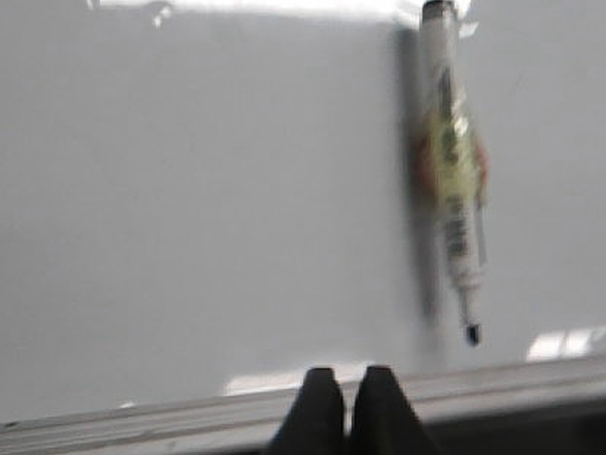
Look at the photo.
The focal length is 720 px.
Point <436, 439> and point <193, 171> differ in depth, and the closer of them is point <193, 171>.
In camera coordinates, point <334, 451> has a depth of 3.5 inches.
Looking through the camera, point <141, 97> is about 10.1 inches away.
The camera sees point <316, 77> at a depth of 10.9 inches.
